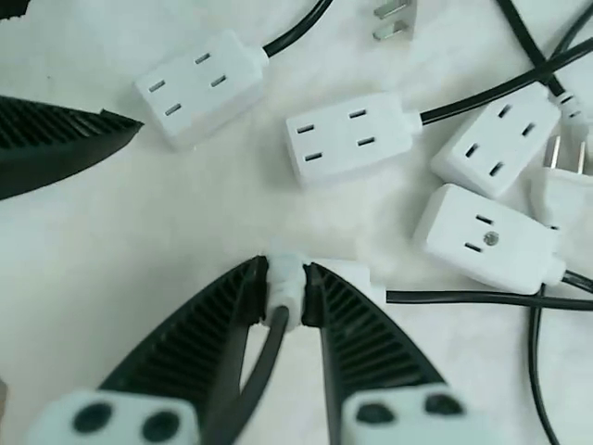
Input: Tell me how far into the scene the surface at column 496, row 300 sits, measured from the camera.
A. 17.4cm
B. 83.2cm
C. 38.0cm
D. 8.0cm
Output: A
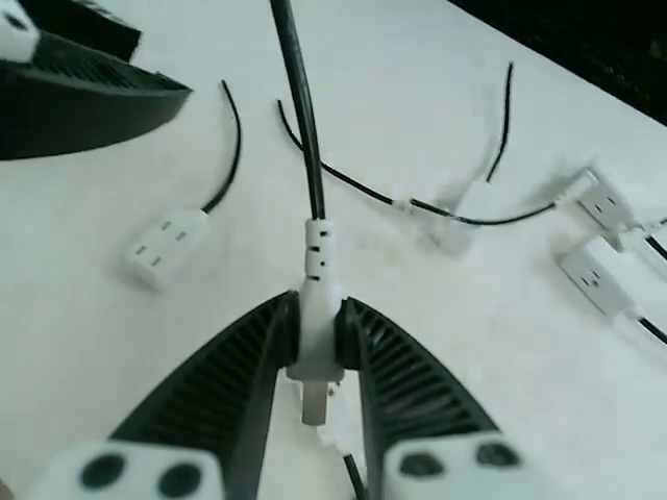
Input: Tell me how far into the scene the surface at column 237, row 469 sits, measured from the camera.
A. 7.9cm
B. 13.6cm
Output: A
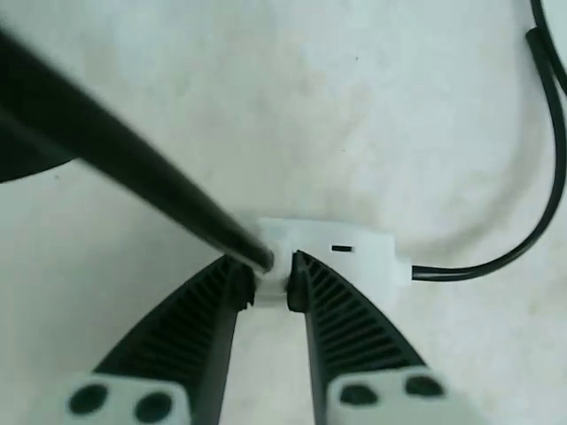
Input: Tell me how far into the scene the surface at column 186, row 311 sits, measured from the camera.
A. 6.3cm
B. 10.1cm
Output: B
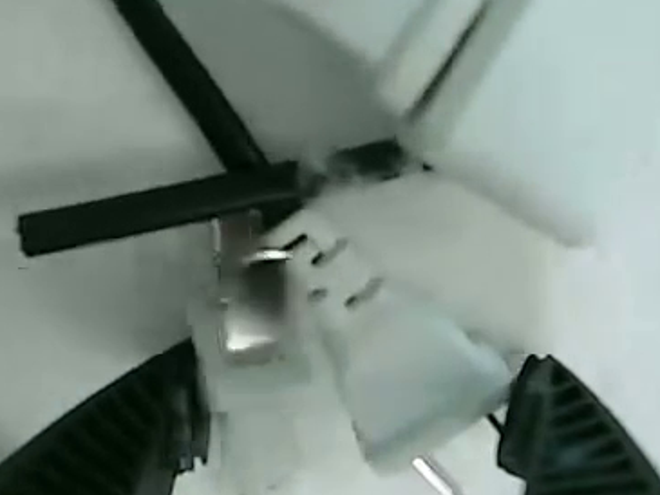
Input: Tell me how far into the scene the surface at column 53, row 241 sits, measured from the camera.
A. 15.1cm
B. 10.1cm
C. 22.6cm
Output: B
